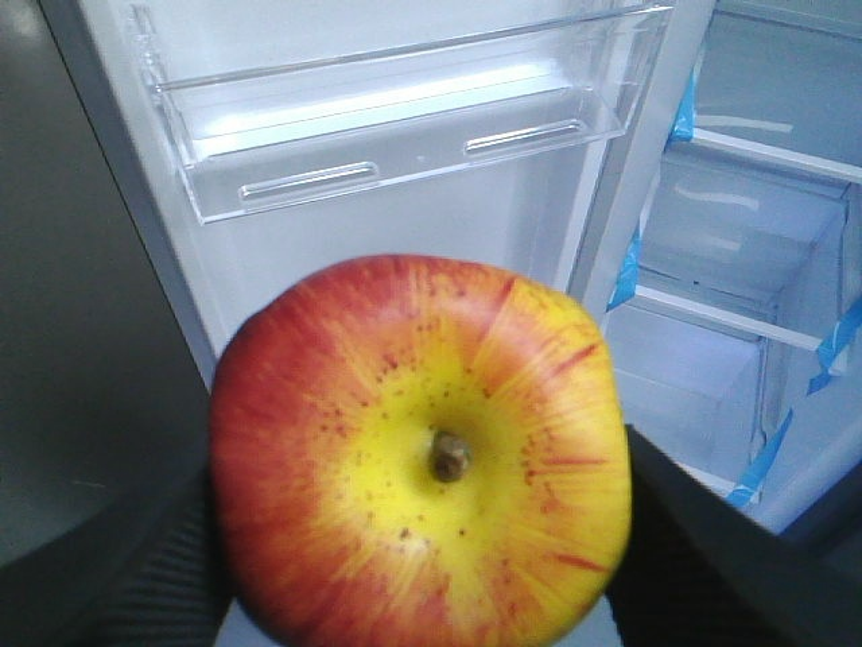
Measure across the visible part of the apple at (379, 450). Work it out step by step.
Actual size ≈ 5.9 cm
Opposite edges: (210, 450), (626, 450)
Apparent size = 626 - 210 = 416 px
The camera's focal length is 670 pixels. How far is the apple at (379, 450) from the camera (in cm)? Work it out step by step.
Depth = focal length · actual size / apparent size = 670 · 5.9 / 416 = 9.5 cm
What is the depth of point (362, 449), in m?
0.091
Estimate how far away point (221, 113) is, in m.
0.394
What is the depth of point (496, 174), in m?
0.535
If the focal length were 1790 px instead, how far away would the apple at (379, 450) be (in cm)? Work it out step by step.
Depth = focal length · actual size / apparent size = 1790 · 5.9 / 416 = 25.4 cm
